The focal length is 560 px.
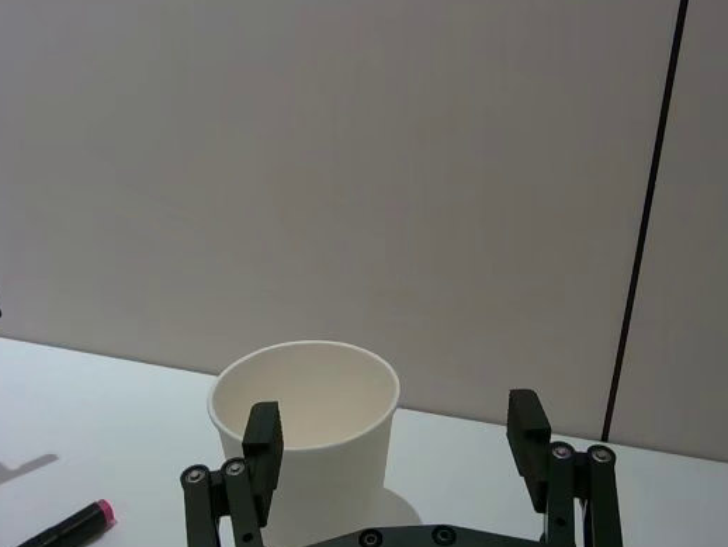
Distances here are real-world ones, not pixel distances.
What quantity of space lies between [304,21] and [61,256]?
1.001ft

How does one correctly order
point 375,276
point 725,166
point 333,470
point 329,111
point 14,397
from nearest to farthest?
point 333,470 < point 725,166 < point 329,111 < point 375,276 < point 14,397

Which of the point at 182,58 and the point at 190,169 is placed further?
the point at 190,169

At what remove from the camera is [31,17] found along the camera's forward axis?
1.326 feet

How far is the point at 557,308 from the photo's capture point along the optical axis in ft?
1.217

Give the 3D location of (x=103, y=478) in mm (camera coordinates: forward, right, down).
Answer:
(372, -171, 135)

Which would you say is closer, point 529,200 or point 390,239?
point 529,200

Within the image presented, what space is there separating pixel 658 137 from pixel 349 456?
247 millimetres

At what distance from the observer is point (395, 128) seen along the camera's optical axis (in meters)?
0.356

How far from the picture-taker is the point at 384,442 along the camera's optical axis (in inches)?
10.07

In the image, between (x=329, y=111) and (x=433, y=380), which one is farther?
(x=433, y=380)

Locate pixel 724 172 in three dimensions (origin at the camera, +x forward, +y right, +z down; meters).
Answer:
(0.306, 0.207, -0.058)

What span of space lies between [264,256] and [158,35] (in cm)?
17.2

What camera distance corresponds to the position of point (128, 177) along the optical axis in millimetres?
435

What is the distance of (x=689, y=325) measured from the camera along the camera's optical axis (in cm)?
34.8

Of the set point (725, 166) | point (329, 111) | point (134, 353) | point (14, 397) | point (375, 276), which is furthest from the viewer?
point (134, 353)

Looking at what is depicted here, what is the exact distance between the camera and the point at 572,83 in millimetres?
313

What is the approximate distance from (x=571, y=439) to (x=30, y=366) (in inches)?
18.00

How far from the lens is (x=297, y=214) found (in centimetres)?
40.3

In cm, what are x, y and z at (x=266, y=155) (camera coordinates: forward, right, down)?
(39.1, -6.9, -8.4)

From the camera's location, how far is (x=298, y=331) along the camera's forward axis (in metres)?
0.445

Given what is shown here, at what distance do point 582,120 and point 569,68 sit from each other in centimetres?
3.1

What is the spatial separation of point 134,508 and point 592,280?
32.3 centimetres
